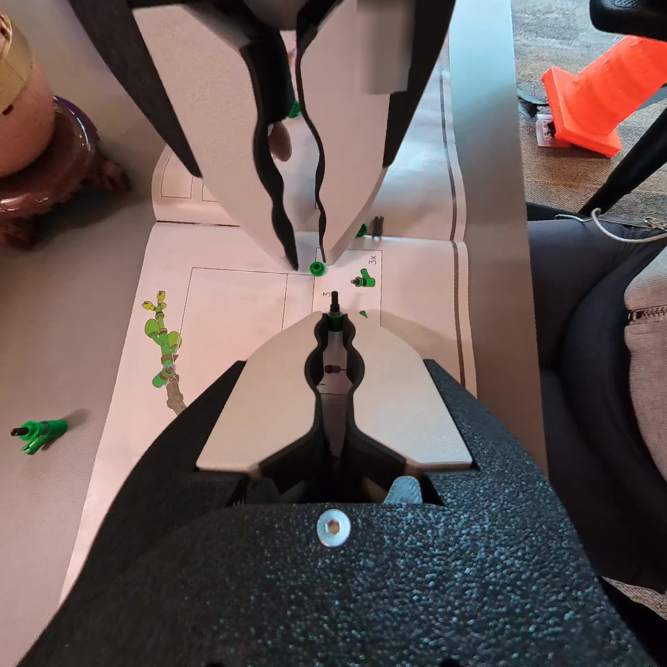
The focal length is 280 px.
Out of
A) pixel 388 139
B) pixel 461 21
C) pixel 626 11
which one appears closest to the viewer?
pixel 388 139

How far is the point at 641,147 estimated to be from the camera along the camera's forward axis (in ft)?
1.185

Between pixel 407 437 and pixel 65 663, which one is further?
pixel 407 437

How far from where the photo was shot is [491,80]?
195 mm

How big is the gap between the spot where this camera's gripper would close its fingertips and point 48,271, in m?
0.155

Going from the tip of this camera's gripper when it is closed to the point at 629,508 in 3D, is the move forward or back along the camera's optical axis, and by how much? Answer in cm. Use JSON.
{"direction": "forward", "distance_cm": 9.5}

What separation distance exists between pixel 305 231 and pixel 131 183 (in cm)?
10.8

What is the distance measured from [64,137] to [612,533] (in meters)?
0.479

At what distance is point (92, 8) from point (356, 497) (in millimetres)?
178

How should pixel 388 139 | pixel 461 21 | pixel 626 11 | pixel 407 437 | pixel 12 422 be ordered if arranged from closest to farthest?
pixel 407 437, pixel 388 139, pixel 12 422, pixel 461 21, pixel 626 11

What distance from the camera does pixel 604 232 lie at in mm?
307

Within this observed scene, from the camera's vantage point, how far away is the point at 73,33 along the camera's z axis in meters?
0.196

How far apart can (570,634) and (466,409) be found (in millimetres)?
44

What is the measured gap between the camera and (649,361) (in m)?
0.188

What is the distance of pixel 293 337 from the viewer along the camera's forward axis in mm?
108

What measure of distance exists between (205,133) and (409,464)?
0.379 feet

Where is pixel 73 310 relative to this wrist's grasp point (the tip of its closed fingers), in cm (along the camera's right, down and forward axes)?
(-13.5, -0.3, 0.1)

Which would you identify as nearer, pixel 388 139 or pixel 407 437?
pixel 407 437

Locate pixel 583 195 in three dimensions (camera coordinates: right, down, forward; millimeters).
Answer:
(910, -503, 1018)

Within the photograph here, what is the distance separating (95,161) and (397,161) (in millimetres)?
169

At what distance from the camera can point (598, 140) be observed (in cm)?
100.6

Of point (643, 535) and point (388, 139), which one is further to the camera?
point (643, 535)

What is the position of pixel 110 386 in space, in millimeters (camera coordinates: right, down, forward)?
(-108, 26, 136)

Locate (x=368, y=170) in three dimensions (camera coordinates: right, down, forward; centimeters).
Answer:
(1.3, -6.0, 10.3)

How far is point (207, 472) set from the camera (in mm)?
63

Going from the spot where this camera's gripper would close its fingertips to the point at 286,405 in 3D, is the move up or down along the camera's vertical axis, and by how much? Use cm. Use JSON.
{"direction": "down", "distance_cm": 2.9}

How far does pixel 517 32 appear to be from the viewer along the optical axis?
120.6 cm
